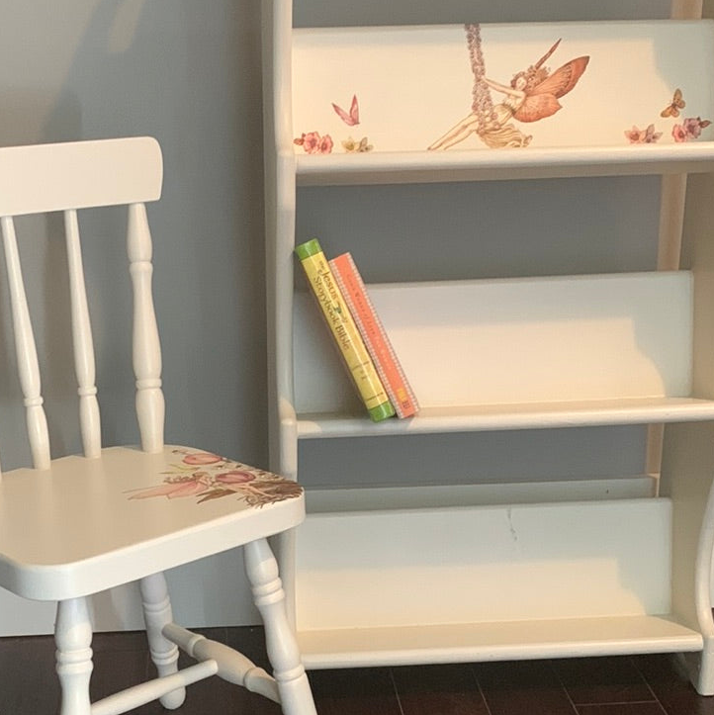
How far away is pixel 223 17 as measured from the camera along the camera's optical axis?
162 centimetres

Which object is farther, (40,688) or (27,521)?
(40,688)

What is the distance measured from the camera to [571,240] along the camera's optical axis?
5.72 feet

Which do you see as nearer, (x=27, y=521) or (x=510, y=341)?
(x=27, y=521)

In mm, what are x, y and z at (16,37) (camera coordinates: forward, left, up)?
(1606, 492, 463)

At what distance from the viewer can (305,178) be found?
1.49 meters

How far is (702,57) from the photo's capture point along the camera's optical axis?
155cm

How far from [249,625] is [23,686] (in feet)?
1.22

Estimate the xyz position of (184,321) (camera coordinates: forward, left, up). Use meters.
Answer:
(1.73, 0.27, 0.06)

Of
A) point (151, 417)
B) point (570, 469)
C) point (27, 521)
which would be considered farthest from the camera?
point (570, 469)

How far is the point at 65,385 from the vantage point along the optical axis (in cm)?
173

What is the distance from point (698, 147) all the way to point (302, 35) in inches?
20.8

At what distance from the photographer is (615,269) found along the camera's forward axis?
1.76 m

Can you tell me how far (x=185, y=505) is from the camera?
1.27 metres

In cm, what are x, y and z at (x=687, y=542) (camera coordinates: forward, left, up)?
(168, -49, -27)

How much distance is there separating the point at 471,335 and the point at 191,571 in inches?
24.2

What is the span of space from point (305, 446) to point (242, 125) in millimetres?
507

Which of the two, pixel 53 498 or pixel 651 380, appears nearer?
pixel 53 498

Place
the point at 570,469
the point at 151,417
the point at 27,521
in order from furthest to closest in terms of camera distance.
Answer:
the point at 570,469 → the point at 151,417 → the point at 27,521

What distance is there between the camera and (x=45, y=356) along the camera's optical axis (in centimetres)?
172

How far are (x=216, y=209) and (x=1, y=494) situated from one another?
0.57 metres

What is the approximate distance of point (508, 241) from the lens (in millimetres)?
1735

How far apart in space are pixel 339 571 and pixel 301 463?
0.68ft
